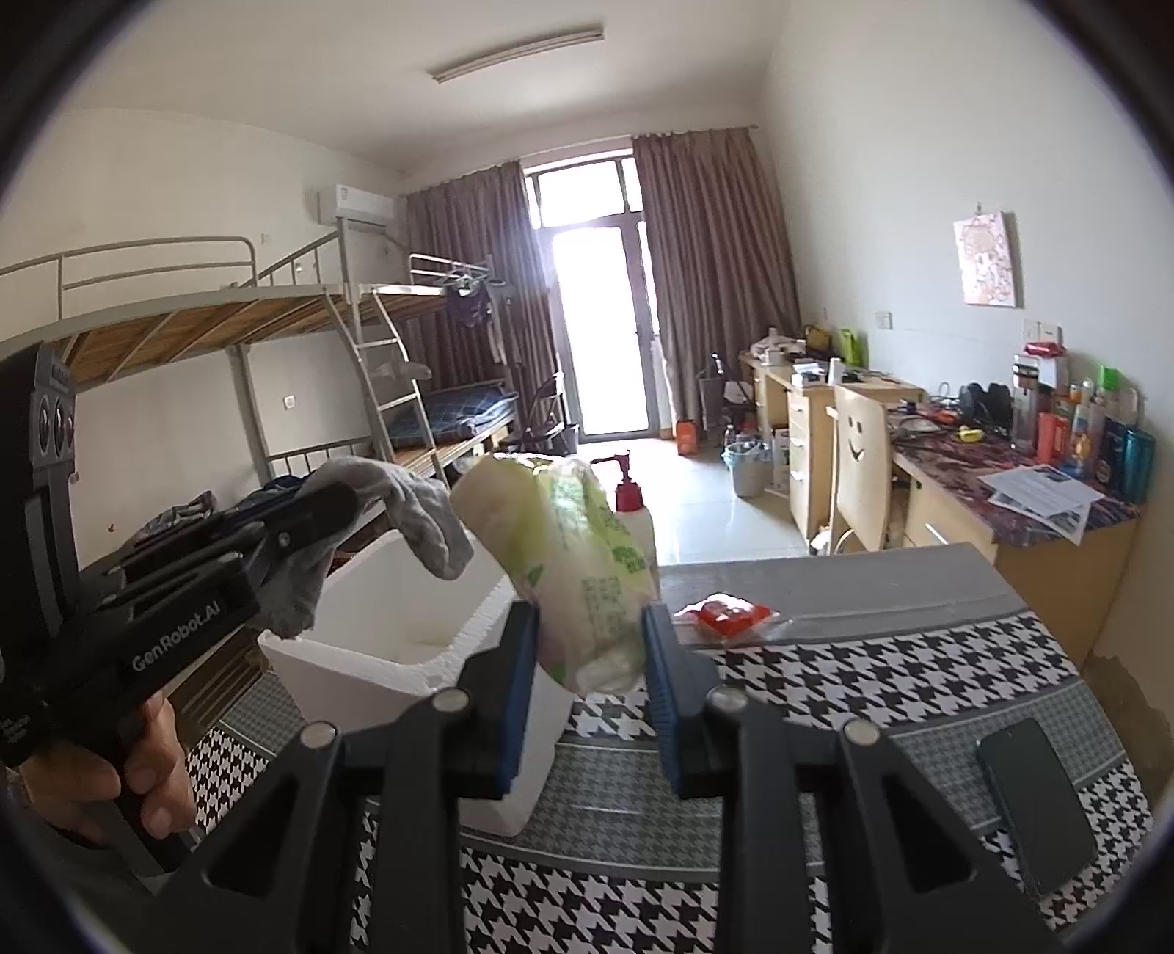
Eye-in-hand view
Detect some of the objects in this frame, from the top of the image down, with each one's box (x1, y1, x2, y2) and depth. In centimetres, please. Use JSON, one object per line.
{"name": "white air conditioner", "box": [318, 184, 398, 232], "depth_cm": 269.3}
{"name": "wooden chair", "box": [832, 387, 905, 553], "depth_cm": 104.4}
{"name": "gray trash bin", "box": [723, 442, 773, 498], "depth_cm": 252.6}
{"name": "white foam box", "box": [258, 531, 573, 835], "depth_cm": 35.5}
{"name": "red plastic packet", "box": [674, 593, 778, 641], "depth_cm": 42.2}

